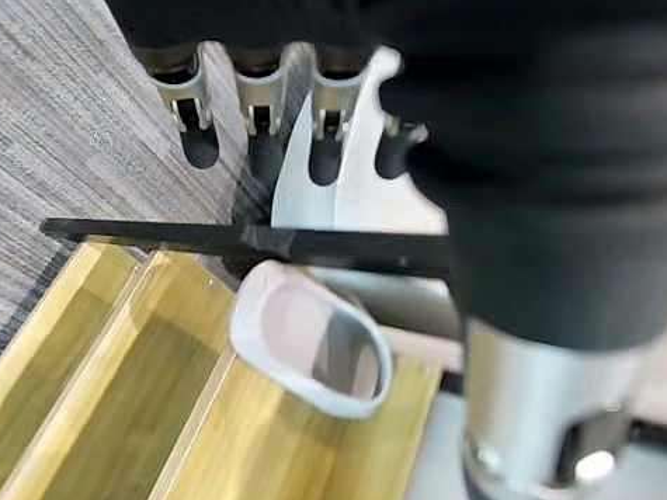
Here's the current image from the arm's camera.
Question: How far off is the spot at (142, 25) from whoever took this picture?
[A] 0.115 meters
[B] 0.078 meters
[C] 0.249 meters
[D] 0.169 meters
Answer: B

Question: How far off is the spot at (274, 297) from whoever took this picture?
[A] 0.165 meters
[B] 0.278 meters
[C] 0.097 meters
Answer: B

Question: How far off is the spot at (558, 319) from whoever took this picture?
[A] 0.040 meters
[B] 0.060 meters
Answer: B

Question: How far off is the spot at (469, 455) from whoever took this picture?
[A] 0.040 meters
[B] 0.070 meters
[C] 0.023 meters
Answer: B

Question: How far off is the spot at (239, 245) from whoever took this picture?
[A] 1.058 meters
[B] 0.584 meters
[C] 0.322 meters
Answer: C

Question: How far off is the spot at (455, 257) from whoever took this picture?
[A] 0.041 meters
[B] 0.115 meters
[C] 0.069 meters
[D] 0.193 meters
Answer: C

